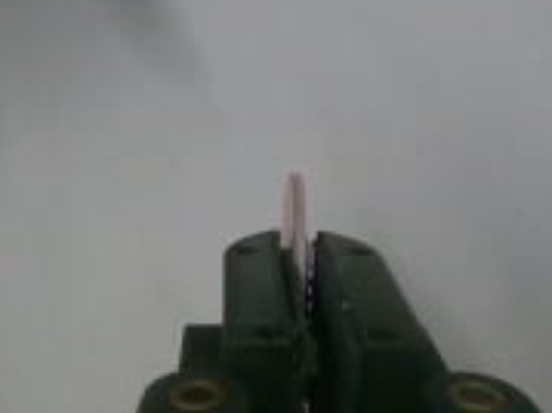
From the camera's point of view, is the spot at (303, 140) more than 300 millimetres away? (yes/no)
no
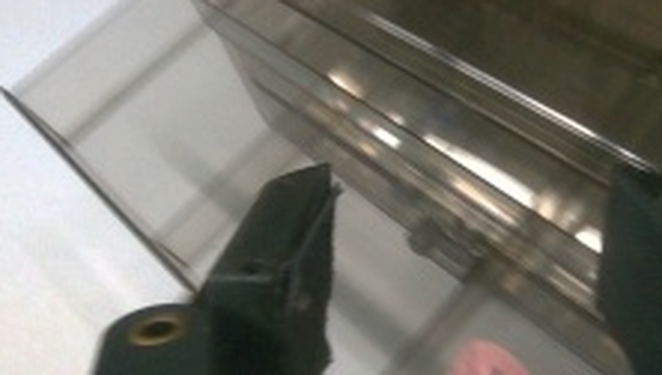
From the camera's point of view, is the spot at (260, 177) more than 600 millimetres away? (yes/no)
no
